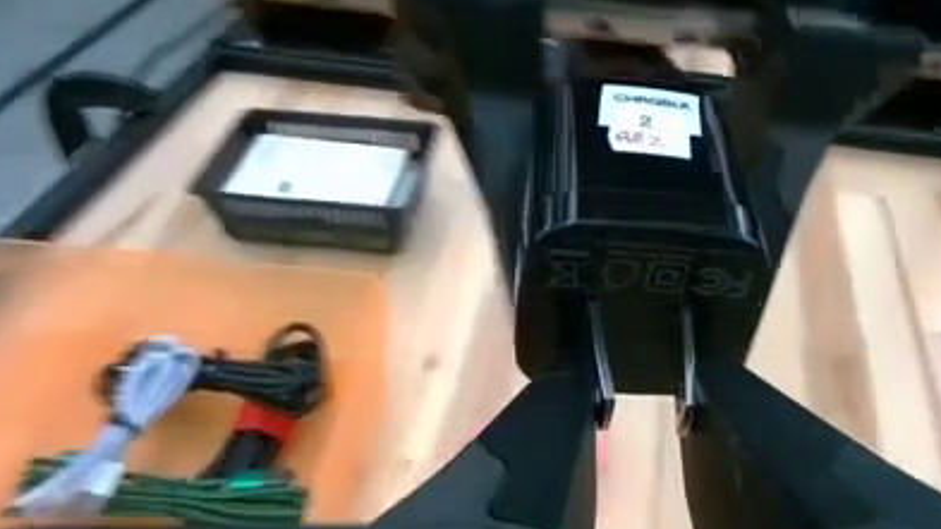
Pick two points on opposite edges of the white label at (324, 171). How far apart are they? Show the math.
True span ≈ 11.8 cm
Edge pixels: (238, 162), (395, 179)
Span in pixels = √((395 − 238)² + (179 − 162)²) = 158 px
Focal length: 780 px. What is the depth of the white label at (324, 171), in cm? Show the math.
Depth = focal length × true span ÷ span in pixels = 780 × 11.8 ÷ 158 = 58.3 cm
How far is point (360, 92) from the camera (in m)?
0.74
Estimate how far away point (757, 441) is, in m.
0.08
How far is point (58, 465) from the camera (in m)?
0.40
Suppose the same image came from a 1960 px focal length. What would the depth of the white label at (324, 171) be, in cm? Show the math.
Depth = focal length × true span ÷ span in pixels = 1960 × 11.8 ÷ 158 = 146.4 cm
